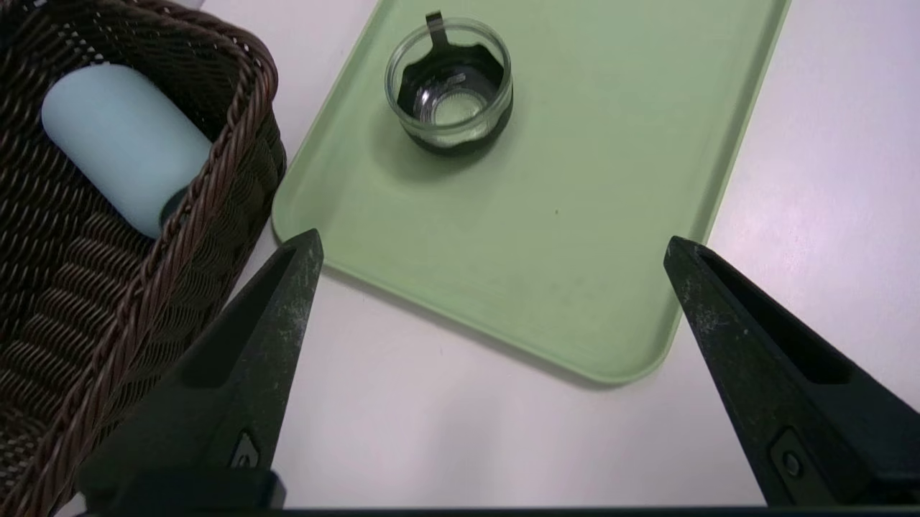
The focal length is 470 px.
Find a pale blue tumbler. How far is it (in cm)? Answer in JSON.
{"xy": [122, 147], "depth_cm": 26.6}
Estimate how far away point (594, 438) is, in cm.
26.0
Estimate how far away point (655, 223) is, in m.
0.282
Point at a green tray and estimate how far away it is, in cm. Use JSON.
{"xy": [575, 215], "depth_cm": 29.2}
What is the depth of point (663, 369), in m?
0.263
